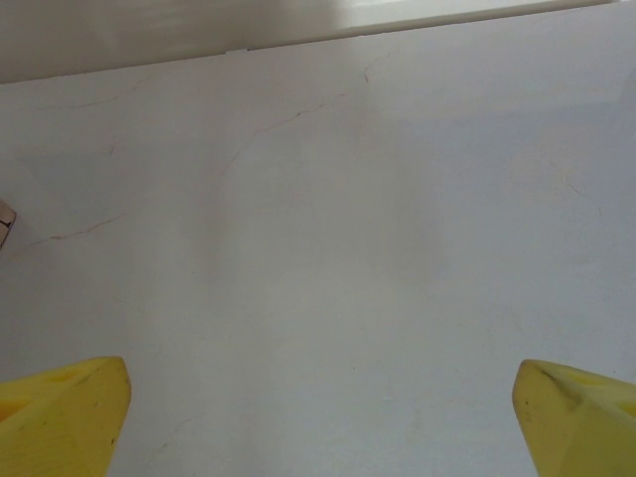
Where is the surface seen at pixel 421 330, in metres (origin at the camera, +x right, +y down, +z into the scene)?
(0.050, 0.044, 0.186)

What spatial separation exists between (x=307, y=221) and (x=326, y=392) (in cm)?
10.4

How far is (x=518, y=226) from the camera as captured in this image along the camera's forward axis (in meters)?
0.215

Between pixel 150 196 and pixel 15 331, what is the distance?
11.4cm

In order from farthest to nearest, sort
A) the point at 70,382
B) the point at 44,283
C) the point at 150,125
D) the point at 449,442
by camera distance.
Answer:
the point at 150,125 → the point at 44,283 → the point at 449,442 → the point at 70,382

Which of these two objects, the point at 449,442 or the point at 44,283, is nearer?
the point at 449,442

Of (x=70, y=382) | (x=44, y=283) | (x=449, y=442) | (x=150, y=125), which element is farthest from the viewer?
(x=150, y=125)

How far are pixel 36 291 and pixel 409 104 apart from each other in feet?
0.937

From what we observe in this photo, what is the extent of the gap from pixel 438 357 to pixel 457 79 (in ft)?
0.766

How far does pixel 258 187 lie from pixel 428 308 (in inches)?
5.44

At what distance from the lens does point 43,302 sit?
22.9cm

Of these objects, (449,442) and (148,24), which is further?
(148,24)

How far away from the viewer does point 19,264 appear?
0.825ft

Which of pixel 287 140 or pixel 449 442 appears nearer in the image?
pixel 449 442

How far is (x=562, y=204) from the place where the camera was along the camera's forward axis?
22.0cm

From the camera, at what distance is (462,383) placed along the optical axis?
0.168m

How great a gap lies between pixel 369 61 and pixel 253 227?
20.5 cm

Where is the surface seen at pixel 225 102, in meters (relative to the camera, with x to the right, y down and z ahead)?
(-0.080, -0.119, 0.341)

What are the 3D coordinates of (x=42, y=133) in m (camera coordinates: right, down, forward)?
(-0.252, -0.096, 0.355)

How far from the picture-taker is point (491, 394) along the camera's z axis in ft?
0.536

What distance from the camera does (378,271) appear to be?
0.210 metres

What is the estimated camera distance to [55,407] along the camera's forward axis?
0.067 m

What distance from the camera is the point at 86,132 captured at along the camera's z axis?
1.131ft
